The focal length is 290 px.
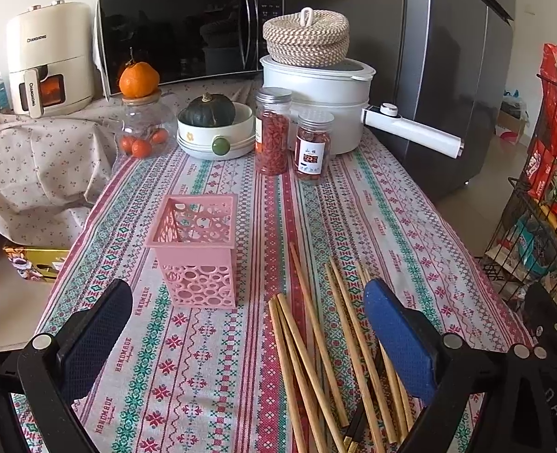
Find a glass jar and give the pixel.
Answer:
(145, 128)

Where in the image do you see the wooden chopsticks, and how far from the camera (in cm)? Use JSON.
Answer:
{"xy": [312, 375], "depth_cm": 23.7}

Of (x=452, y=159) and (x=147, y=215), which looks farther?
(x=452, y=159)

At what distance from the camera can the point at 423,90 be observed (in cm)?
55.3

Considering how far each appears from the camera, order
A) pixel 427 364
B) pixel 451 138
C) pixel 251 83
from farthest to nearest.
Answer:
pixel 251 83 > pixel 451 138 > pixel 427 364

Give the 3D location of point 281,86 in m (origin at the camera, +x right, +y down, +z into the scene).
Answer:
(0.009, -0.256, 0.481)

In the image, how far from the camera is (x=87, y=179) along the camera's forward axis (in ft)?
1.932

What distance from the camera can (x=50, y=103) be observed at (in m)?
0.473

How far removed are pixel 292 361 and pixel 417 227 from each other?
0.953 ft

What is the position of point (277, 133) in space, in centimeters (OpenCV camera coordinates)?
(0.0, -15.4, 45.8)

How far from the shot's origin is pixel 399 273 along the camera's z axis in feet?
1.140

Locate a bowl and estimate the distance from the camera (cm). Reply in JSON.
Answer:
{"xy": [214, 135], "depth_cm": 47.9}

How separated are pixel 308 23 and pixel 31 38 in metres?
0.627

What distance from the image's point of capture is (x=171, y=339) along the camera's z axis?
26.4cm

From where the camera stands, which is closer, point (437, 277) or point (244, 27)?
point (437, 277)

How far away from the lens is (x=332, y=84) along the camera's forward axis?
1.476 feet

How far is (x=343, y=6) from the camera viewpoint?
61.2cm

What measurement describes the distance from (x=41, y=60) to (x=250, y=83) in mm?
555

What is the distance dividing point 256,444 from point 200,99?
55.7cm

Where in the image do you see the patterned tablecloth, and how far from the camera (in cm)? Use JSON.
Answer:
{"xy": [203, 362], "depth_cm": 24.8}

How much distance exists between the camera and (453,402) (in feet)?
0.165
